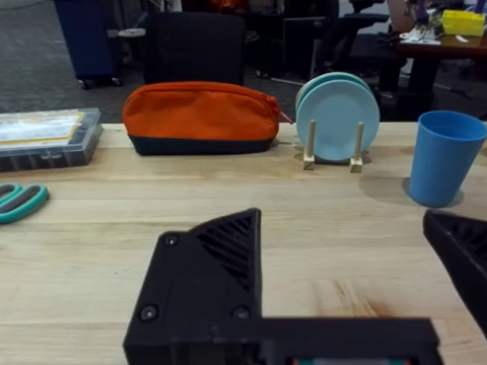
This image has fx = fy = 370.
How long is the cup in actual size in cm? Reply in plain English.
Roughly 12.3 cm.
